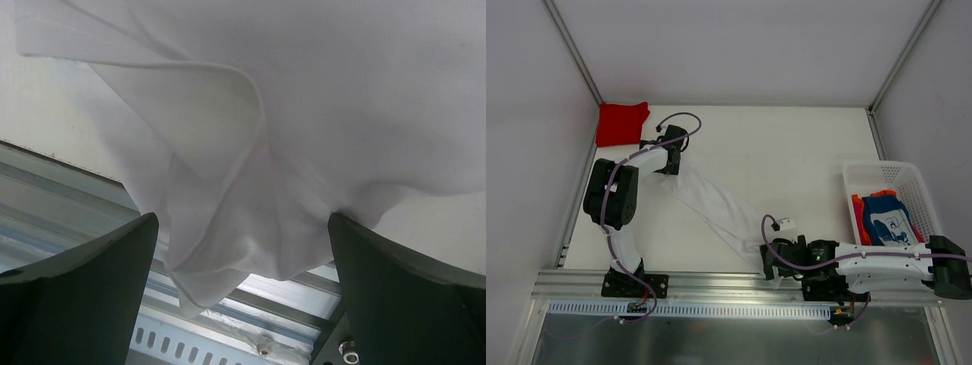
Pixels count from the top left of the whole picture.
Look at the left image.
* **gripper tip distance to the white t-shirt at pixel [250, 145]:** 4 centimetres
